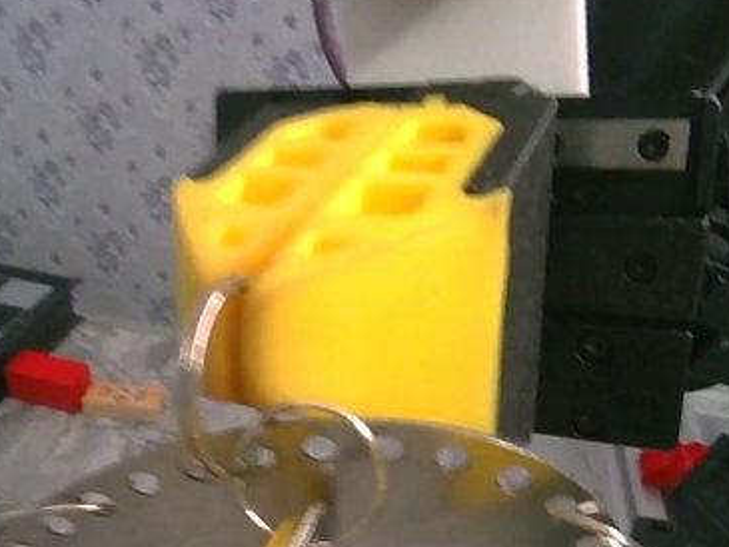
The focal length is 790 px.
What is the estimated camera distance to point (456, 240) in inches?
3.86

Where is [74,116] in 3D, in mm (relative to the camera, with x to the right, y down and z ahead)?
(-269, -145, 726)

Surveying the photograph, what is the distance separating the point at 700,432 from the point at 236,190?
0.649 meters

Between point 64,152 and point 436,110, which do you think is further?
point 64,152

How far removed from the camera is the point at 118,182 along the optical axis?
75.0cm

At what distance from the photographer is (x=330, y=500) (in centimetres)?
9.8

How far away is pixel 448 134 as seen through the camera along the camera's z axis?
0.128 m

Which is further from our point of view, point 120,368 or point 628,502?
point 120,368

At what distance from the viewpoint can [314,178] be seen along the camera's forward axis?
0.376 ft

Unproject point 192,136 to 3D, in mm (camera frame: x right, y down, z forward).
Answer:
(-157, -124, 720)

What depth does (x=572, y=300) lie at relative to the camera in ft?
0.510

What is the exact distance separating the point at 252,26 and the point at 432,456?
62.4 centimetres

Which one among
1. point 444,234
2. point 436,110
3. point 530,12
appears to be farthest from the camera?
point 530,12

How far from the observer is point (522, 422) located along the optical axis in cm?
12.4

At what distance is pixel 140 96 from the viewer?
70.9 cm

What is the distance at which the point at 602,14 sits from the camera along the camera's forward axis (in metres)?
0.214

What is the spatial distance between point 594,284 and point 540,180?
0.040 meters

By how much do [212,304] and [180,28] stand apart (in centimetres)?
64.1

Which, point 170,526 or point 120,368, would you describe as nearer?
point 170,526

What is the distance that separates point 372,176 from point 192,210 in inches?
1.01

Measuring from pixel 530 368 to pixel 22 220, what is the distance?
758mm

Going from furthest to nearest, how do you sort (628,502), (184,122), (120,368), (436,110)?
(184,122), (120,368), (628,502), (436,110)

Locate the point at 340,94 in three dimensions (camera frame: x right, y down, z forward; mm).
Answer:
(-5, -36, 161)
